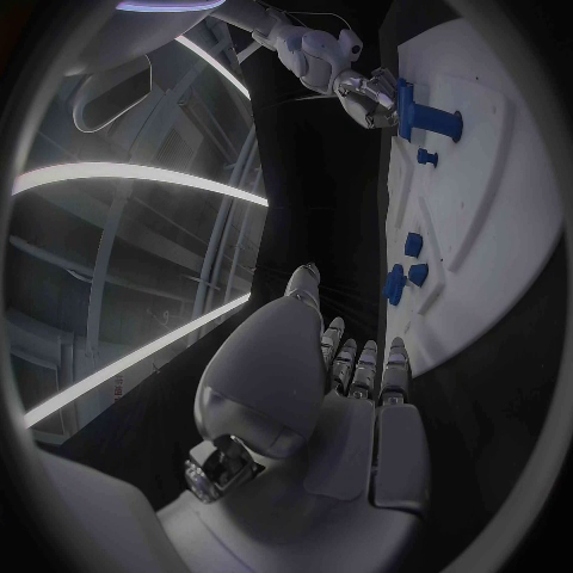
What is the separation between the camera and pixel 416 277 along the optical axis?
0.113 meters

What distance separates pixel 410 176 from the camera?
158 millimetres

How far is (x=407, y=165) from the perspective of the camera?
0.505 feet
